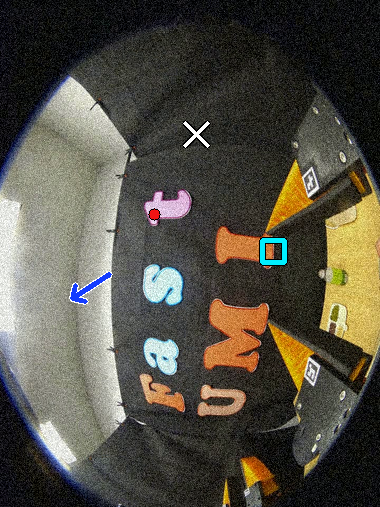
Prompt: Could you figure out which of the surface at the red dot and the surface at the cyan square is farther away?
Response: The surface at the red dot

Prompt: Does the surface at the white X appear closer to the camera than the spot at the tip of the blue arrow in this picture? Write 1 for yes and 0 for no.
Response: 1

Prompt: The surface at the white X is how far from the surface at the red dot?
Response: 58.1 cm

